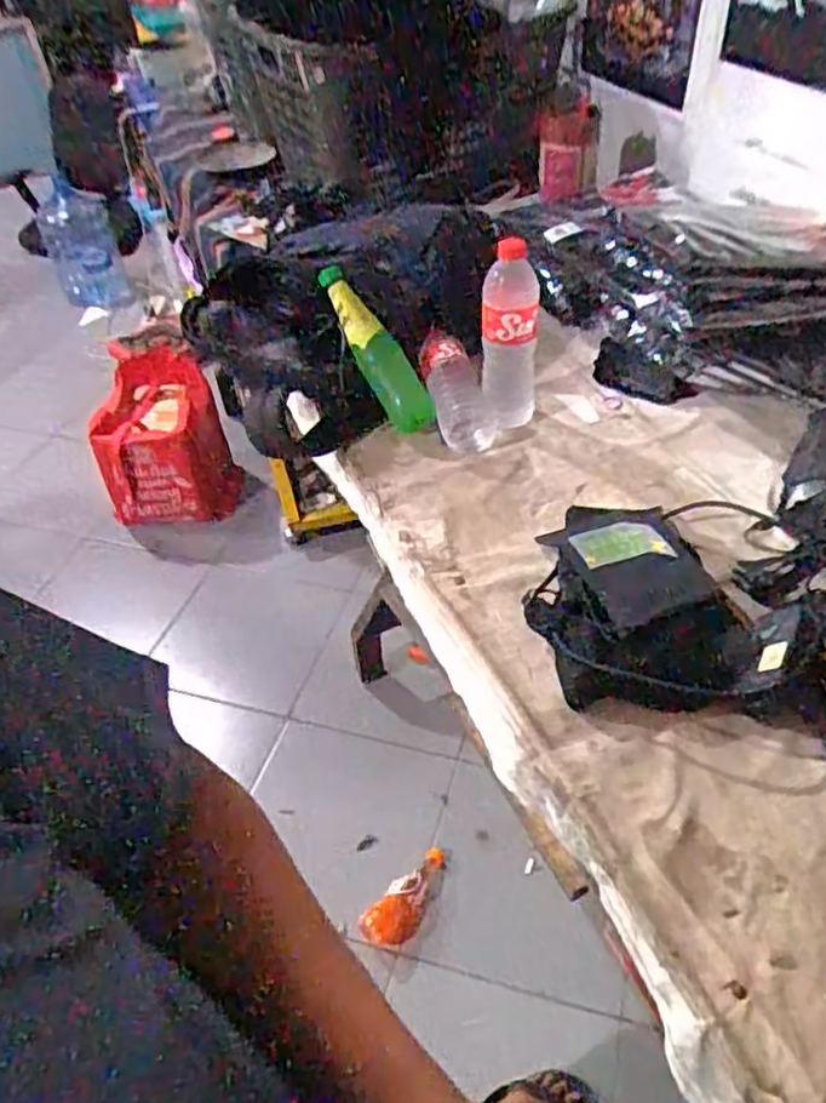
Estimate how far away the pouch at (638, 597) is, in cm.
71.0
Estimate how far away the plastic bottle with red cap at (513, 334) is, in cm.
90.2
